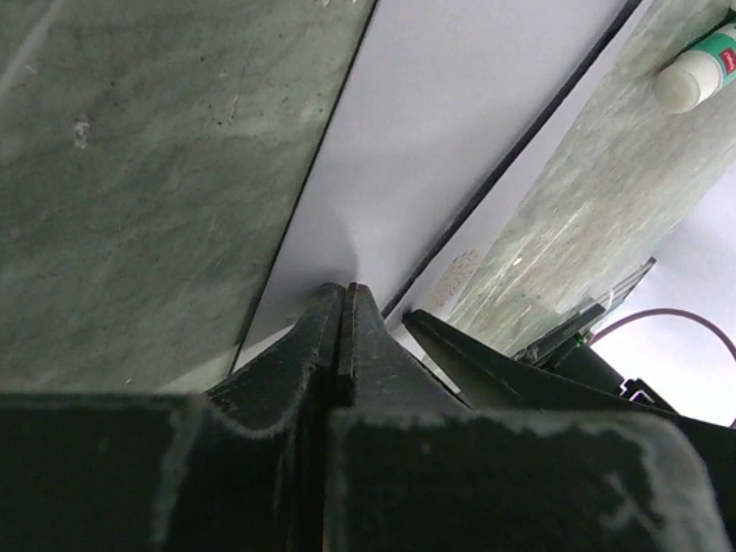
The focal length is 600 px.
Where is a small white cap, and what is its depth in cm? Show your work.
Location: (686, 85)
Edges: (671, 64), (702, 100)
Size in pixels = sqrt((702 - 671)**2 + (100 - 64)**2) = 48 px
True size ~ 1.7 cm
Distance = focal length * true size / size in pixels = 600 * 1.7 / 48 = 21.2 cm
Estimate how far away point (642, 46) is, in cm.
19.2
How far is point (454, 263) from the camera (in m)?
0.20
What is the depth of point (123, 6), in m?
0.07
